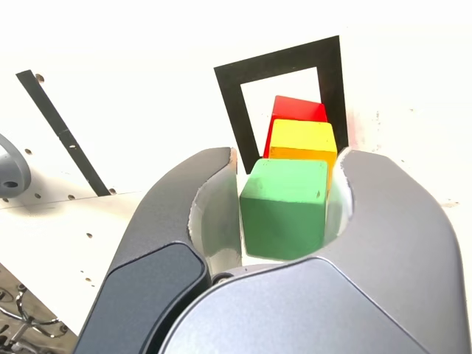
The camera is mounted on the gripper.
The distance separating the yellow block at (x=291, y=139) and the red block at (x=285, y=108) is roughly 0.052 m.
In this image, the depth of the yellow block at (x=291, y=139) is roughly 0.177 m.
